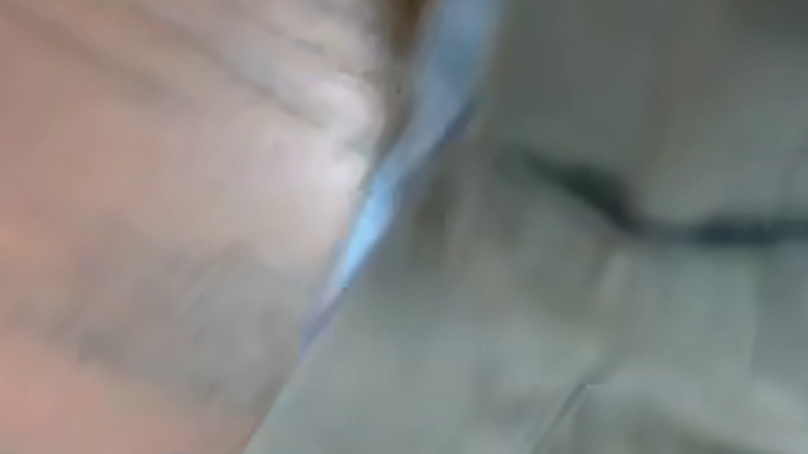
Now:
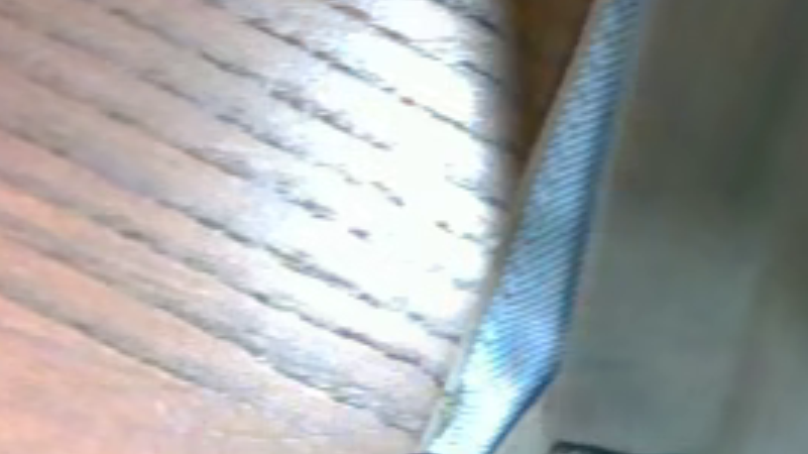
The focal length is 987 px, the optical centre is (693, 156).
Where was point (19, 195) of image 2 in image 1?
out of view
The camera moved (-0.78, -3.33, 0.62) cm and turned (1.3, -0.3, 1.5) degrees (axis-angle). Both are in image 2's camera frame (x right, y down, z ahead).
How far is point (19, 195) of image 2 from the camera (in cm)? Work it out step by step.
Same point in image 1: out of view, so can't triangulate
Depth: about 11.6 cm
